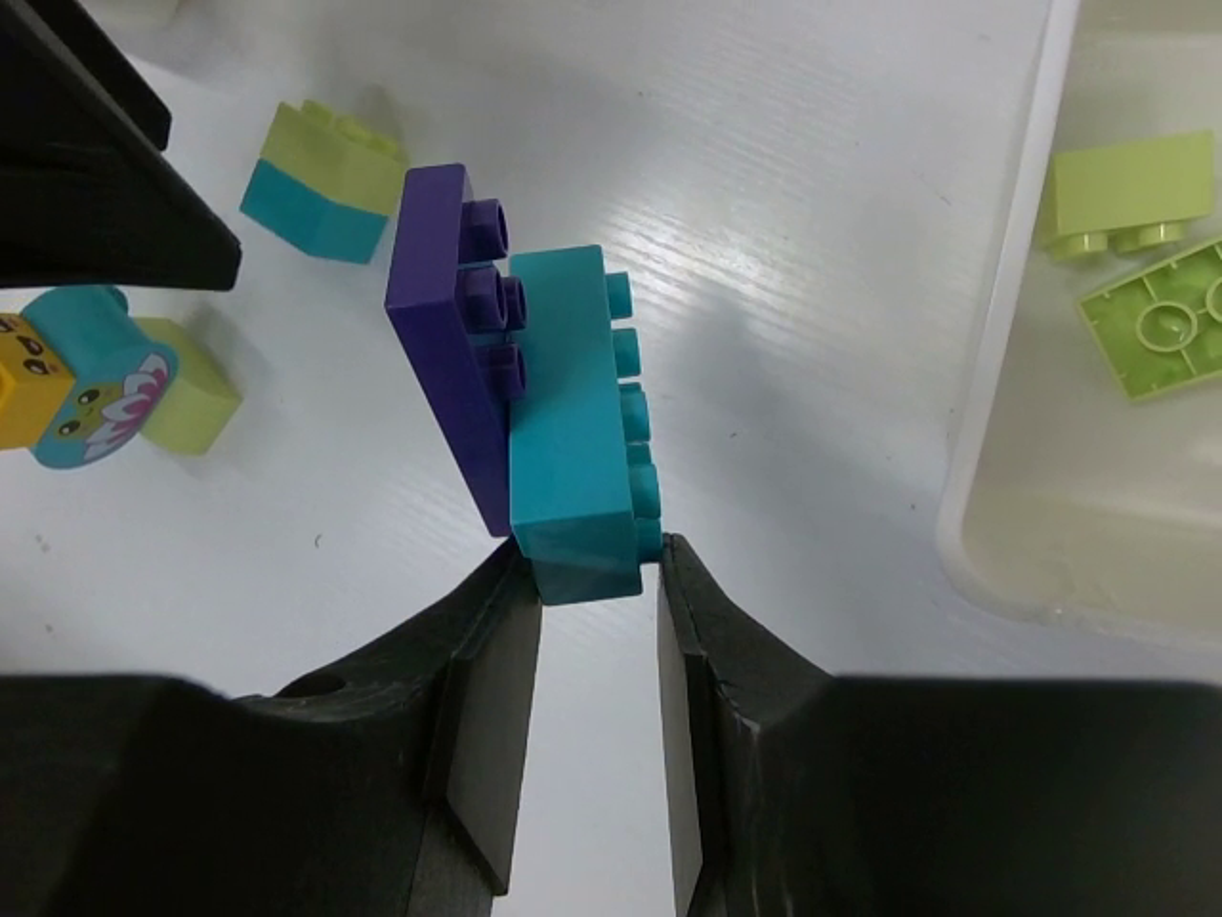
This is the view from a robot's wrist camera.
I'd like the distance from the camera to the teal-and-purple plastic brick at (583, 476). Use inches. I'd estimate 4.7 in.
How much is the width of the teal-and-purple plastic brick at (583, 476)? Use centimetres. Something like 2.4 cm.
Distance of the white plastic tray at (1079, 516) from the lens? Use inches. Somewhere near 8.3 in.
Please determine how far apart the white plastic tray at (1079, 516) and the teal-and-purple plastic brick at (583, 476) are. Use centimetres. Close to 16.4 cm.
